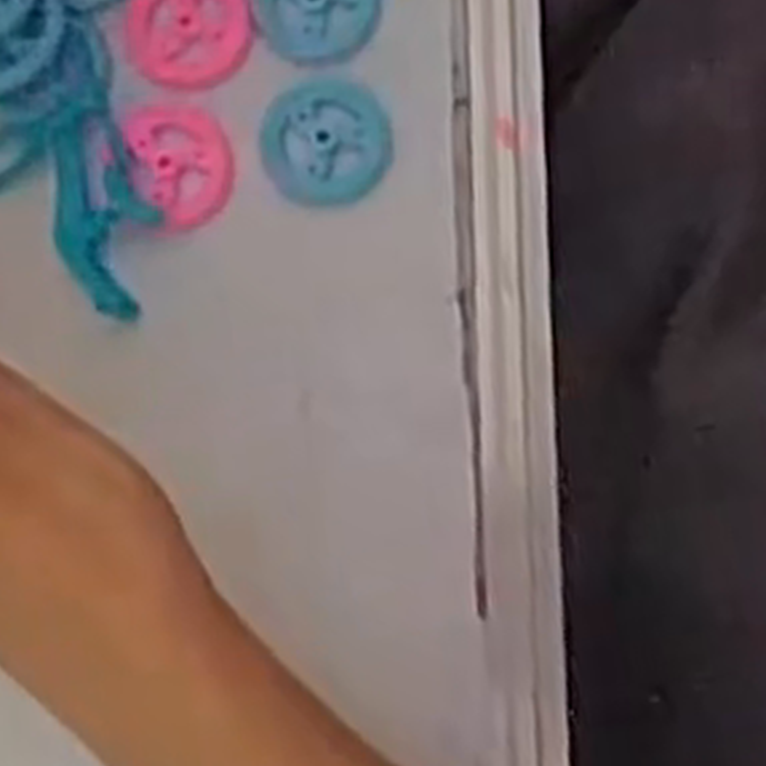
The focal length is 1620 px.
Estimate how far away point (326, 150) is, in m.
0.38
